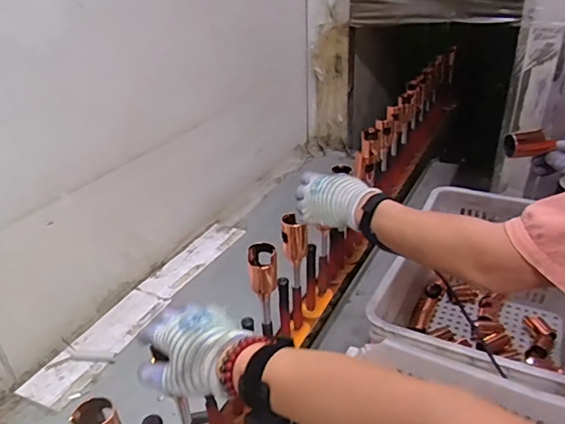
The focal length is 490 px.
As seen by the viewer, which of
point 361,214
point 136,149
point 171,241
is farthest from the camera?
point 171,241

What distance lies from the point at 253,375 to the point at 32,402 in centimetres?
57.4

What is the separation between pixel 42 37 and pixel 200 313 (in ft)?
1.770

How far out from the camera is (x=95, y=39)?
873mm

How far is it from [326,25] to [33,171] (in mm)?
1122

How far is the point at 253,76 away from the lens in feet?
4.960

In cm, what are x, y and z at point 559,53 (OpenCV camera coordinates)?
(79.3, -45.3, 140.2)

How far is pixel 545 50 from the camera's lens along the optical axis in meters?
1.423

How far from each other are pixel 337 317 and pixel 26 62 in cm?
69.3

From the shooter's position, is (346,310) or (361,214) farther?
(346,310)

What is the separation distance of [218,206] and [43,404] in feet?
2.312

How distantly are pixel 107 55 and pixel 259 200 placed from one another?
65.6 cm

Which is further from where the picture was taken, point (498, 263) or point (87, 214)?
point (87, 214)

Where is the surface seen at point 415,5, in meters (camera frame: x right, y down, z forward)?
(0.398, -0.616, 1.484)

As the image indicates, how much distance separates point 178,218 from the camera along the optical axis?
1219 millimetres

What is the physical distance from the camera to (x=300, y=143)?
1.735 metres

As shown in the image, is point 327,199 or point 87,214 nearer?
point 327,199

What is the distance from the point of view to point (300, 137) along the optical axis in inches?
68.77

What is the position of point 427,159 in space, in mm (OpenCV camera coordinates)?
(511, -183, 1723)

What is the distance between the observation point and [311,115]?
176.0 centimetres

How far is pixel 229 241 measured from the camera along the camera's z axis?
124.7cm

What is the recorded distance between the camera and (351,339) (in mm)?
908

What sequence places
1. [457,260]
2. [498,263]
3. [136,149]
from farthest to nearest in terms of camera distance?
[136,149]
[457,260]
[498,263]
